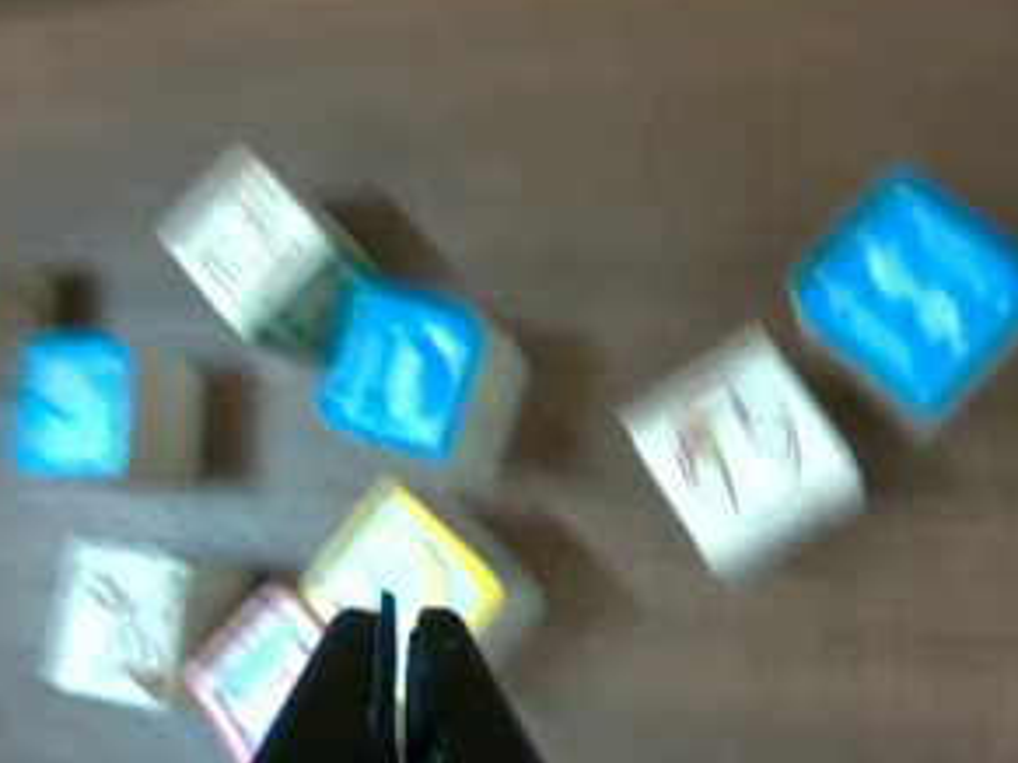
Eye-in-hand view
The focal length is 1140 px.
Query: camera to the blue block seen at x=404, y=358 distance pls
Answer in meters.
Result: 0.228 m
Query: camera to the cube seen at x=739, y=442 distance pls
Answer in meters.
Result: 0.199 m
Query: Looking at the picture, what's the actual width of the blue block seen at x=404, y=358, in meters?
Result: 0.032 m
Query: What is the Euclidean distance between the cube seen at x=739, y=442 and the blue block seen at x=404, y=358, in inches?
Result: 2.6 in
